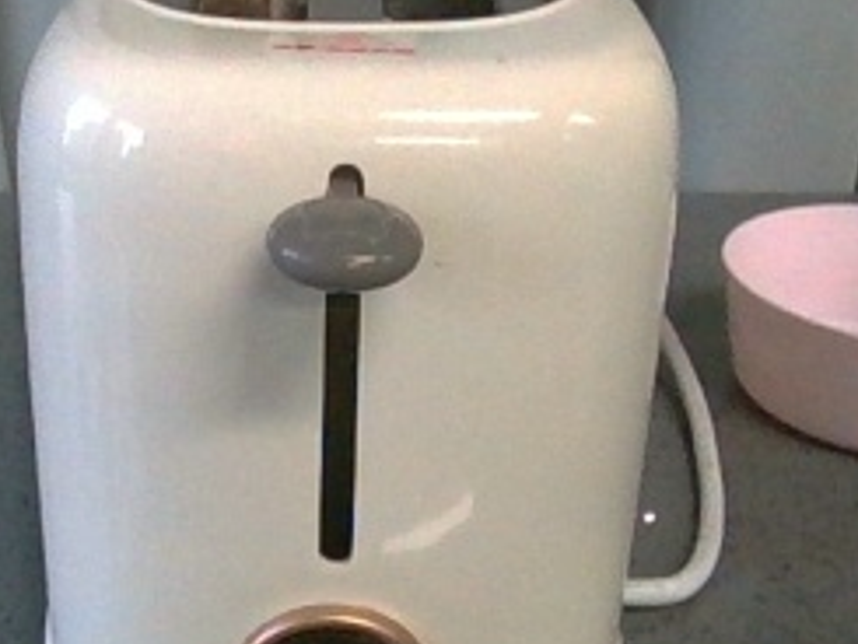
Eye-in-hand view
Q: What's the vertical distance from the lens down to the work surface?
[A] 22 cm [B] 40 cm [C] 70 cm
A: [A]
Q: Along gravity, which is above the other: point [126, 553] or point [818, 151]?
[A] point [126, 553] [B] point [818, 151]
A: [A]
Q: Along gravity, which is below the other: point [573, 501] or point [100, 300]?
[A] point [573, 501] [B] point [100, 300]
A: [A]
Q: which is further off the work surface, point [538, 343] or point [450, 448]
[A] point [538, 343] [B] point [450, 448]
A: [A]
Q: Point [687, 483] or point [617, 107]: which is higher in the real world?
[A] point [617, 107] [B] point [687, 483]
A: [A]
